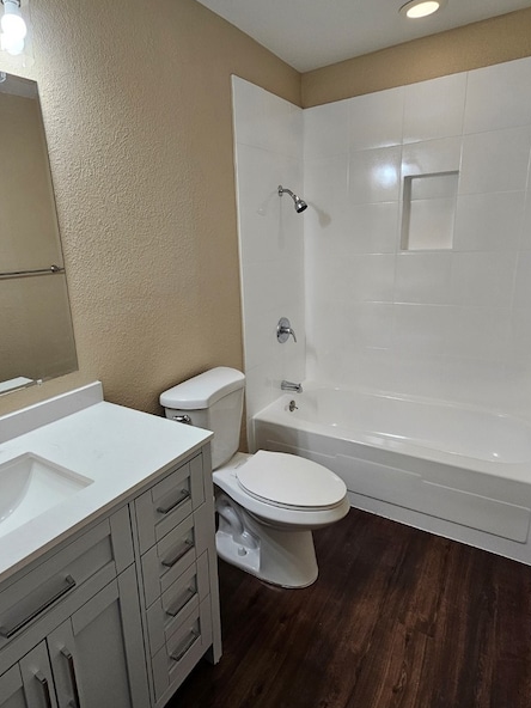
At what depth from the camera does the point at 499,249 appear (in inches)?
93.0

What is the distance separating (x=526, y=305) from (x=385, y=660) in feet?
5.79

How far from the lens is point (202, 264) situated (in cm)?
193

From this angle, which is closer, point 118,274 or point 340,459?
point 118,274

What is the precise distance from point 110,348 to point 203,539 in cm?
72

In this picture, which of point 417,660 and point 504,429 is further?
point 504,429

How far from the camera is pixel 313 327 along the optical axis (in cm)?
297

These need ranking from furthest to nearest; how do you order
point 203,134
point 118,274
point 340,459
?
point 340,459, point 203,134, point 118,274

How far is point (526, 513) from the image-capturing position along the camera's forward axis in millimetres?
1927

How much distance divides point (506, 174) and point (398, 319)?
2.92 ft

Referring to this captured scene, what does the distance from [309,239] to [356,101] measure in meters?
0.79

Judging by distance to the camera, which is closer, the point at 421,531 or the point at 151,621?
the point at 151,621

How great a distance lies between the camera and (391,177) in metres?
2.52

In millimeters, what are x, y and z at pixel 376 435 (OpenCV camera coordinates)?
(542, 410, 2289)

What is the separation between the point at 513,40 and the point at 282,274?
1502 mm

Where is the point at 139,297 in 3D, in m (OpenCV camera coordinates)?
(-0.48, -0.22, 1.62)

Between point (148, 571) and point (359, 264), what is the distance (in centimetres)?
213

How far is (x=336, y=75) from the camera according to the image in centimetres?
253

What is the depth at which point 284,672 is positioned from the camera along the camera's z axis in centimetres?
147

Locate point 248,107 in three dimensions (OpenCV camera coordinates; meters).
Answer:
(-0.09, -1.20, 2.12)

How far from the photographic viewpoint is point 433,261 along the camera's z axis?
252 centimetres

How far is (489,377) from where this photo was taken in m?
2.53

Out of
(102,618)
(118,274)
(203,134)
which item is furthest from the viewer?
(203,134)
